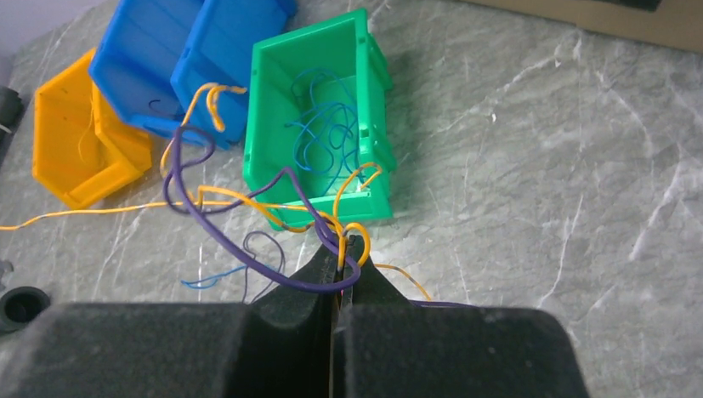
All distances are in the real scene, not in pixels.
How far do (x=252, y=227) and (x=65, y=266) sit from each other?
1.026 feet

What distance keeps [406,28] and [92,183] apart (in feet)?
1.405

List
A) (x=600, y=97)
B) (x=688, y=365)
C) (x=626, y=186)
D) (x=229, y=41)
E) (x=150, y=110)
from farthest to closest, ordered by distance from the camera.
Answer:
(x=150, y=110), (x=229, y=41), (x=600, y=97), (x=626, y=186), (x=688, y=365)

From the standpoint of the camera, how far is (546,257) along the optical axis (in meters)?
0.288

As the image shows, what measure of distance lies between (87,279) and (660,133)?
25.51 inches

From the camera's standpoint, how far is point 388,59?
1.295 feet

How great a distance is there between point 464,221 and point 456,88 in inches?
5.22

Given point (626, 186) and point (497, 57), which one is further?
point (497, 57)

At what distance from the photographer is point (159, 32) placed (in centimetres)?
46.2

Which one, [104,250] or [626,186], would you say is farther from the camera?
[104,250]

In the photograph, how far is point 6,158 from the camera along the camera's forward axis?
0.654 meters

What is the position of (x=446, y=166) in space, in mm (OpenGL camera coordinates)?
(88, 30, -339)

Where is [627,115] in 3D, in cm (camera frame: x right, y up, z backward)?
(22.4, 6.8, -29.1)

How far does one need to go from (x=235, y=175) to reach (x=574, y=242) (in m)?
0.352

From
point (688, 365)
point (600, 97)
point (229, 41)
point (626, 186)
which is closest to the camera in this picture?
point (688, 365)

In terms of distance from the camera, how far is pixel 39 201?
1.906 feet

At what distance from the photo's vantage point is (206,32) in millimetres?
362

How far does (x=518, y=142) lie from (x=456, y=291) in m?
0.140

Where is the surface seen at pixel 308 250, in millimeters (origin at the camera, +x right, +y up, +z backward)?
(-43, -52, -373)

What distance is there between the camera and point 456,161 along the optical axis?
33.6 centimetres

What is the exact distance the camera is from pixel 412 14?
39.8 cm

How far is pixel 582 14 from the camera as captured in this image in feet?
0.978

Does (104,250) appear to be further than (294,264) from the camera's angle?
Yes
